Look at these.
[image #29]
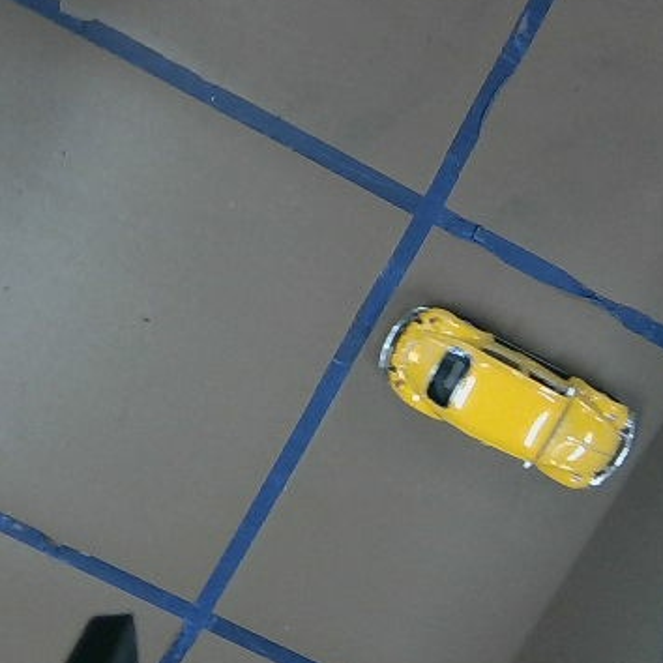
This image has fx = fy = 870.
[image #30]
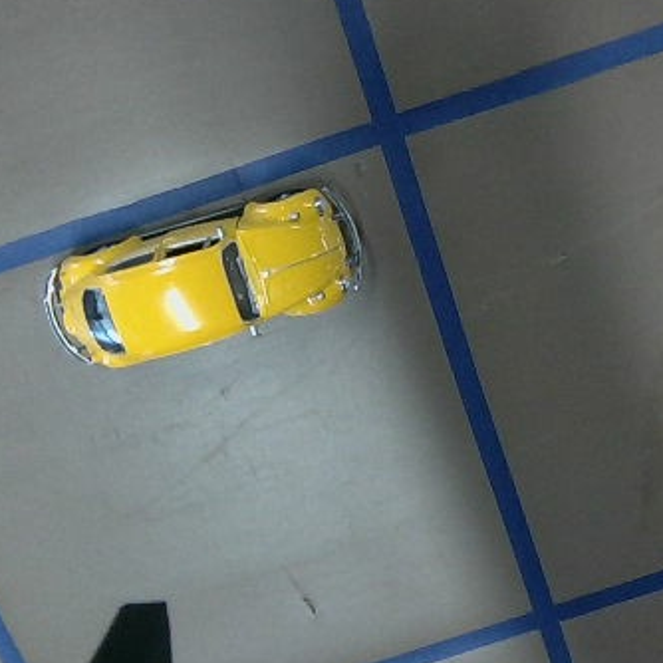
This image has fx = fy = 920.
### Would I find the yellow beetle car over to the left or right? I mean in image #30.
left

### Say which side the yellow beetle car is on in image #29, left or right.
right

